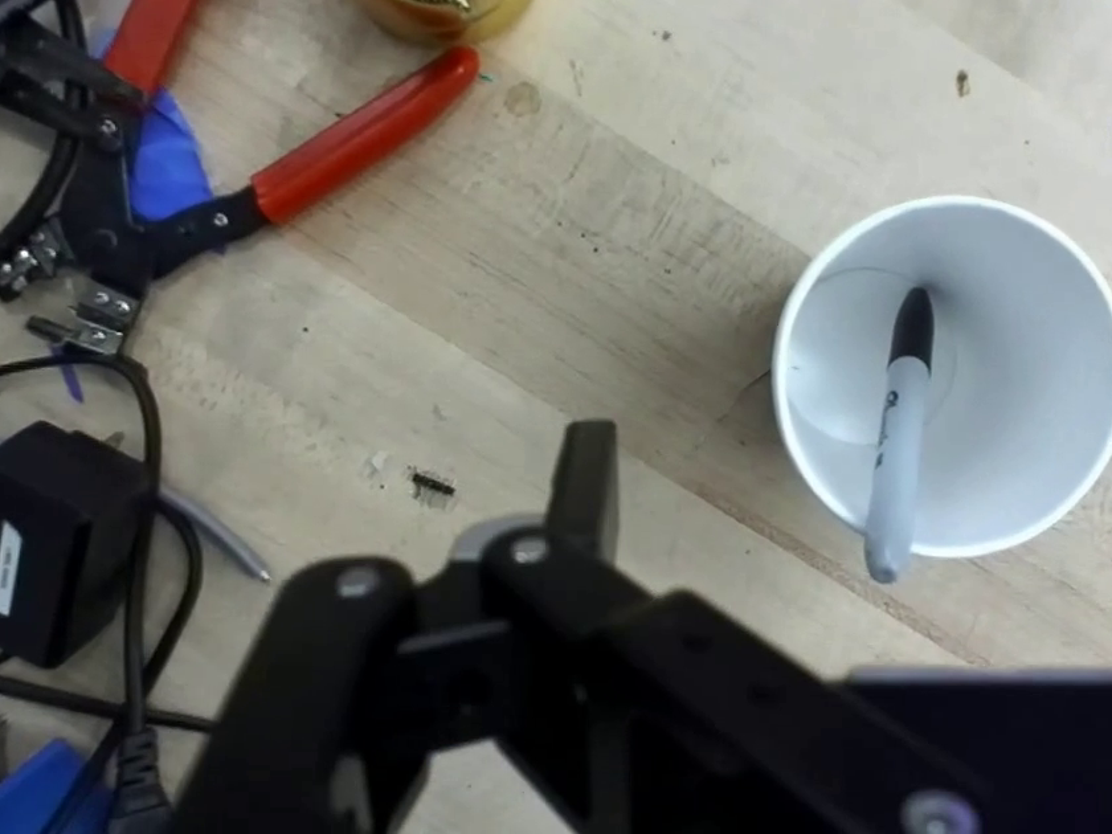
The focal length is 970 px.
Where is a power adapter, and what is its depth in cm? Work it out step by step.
Pixel: (61, 491)
Edges: (11, 653), (78, 434)
Apparent span = √((78 - 11)² + (653 - 434)²) = 229 px
Actual span ≈ 7.3 cm
Depth = focal length × actual span / apparent span = 970 × 7.3 / 229 = 30.9 cm
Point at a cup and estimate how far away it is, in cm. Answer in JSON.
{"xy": [1031, 342], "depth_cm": 27.9}
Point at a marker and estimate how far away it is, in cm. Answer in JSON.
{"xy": [890, 524], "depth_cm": 22.4}
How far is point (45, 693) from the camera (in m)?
0.332
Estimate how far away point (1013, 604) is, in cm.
35.2
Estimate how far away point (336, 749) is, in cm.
8.4
